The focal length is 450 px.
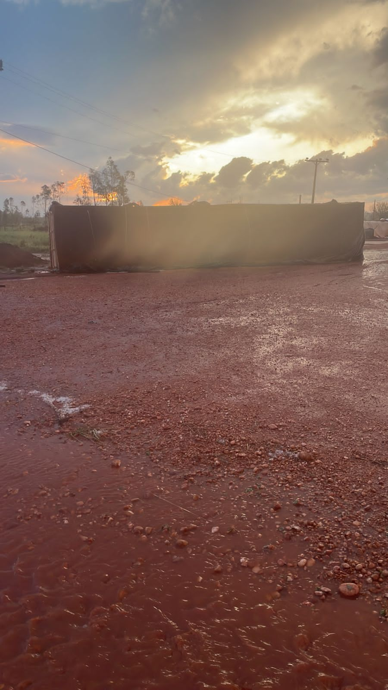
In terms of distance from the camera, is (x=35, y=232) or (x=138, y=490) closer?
(x=138, y=490)

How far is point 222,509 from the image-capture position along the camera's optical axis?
9.05 ft

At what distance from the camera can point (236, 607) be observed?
2.07 m

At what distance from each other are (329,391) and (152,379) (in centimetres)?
185

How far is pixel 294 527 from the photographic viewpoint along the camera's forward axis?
2566 mm

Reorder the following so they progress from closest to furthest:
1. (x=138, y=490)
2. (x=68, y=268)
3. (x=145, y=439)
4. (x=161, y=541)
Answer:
(x=161, y=541) → (x=138, y=490) → (x=145, y=439) → (x=68, y=268)

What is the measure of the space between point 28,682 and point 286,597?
45.5 inches

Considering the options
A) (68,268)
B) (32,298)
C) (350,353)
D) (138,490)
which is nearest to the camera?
(138,490)

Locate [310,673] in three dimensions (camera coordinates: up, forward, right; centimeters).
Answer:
(-131, 178, 46)

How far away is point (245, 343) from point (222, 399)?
2.10 meters

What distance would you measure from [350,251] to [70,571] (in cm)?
1961

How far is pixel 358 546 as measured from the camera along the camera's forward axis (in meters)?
2.40

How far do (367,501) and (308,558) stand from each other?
661 mm

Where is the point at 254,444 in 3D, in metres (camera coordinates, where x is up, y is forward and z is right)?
(-0.78, 3.49, 0.47)

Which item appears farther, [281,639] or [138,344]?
[138,344]

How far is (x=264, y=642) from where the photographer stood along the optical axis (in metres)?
1.91

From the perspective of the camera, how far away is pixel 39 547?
2.46m

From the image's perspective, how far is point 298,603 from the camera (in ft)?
6.82

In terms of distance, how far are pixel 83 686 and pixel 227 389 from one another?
3041 millimetres

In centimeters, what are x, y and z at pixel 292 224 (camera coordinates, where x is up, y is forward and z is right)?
(525, 1944, 429)

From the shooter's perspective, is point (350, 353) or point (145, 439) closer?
point (145, 439)

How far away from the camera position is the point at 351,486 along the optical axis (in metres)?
2.91

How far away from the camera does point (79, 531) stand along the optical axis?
258 centimetres
